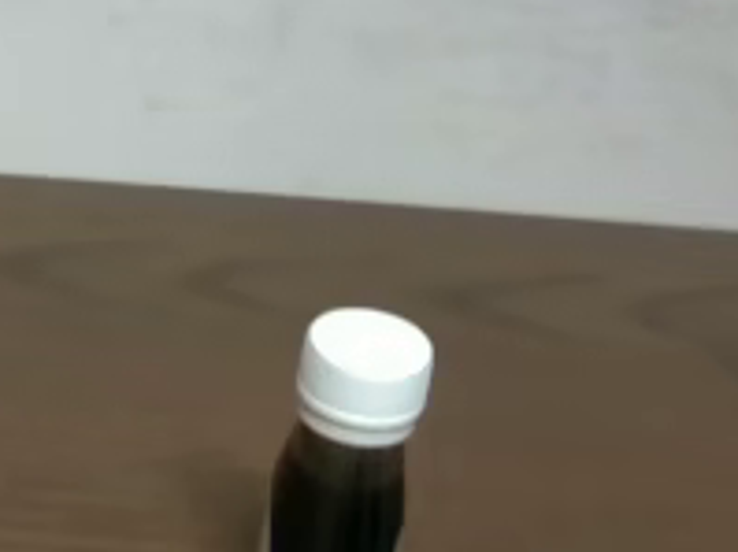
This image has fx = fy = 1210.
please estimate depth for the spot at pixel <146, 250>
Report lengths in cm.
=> The spot at pixel <146, 250> sits 54.5 cm from the camera.
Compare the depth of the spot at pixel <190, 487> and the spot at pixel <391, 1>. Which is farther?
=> Of the spot at pixel <190, 487> and the spot at pixel <391, 1>, the one with the larger depth is the spot at pixel <391, 1>.
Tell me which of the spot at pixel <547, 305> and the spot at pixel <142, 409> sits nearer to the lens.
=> Out of the spot at pixel <547, 305> and the spot at pixel <142, 409>, closest to the camera is the spot at pixel <142, 409>.
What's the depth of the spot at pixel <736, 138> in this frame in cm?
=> The range from the camera to the spot at pixel <736, 138> is 65.3 cm.
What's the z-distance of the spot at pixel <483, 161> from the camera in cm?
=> Along the camera's viewing axis, the spot at pixel <483, 161> is 63.4 cm out.
